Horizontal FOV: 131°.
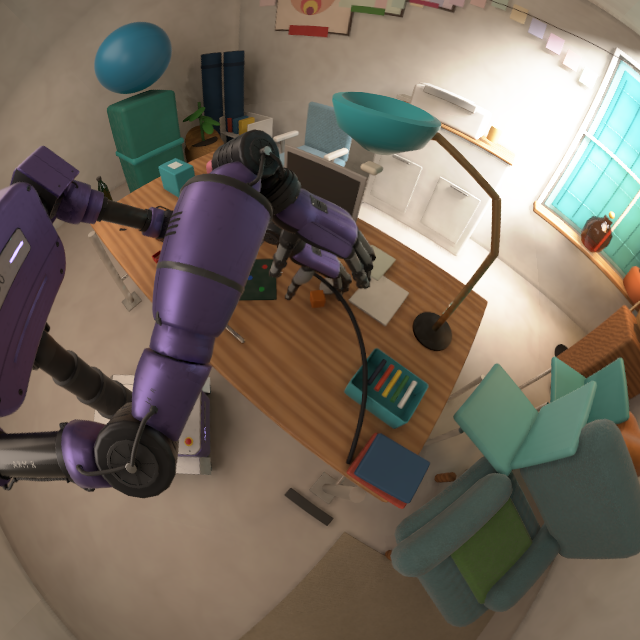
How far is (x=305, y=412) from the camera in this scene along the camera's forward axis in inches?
33.70

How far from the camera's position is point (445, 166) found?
1998mm

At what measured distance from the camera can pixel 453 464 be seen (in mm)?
1496

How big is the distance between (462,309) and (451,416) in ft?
2.945

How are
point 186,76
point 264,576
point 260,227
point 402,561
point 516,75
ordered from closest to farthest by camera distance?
point 260,227, point 402,561, point 264,576, point 516,75, point 186,76

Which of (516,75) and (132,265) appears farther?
(516,75)

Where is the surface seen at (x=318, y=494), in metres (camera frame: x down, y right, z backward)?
(0.964, -0.008, -1.339)

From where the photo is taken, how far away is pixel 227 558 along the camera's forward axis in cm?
107.4

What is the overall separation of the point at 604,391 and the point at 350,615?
6.812 ft

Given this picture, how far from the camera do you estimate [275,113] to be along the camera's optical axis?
3145mm

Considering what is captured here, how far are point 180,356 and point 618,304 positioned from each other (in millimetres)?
3770

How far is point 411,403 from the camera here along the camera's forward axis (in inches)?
35.14

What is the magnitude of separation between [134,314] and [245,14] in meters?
4.097

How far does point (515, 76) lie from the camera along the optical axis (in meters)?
1.310

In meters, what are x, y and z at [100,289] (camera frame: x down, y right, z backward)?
(-0.261, -1.877, -1.869)

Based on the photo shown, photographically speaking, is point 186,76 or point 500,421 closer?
point 500,421

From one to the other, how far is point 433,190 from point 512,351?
63.25 inches

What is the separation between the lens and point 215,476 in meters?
1.328

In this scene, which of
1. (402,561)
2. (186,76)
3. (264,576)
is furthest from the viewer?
(186,76)

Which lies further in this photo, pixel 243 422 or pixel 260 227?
pixel 243 422

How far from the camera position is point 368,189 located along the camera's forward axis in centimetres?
267.5

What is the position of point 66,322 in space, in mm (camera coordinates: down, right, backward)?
(21, -2117, -1658)

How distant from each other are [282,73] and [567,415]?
14.237 ft
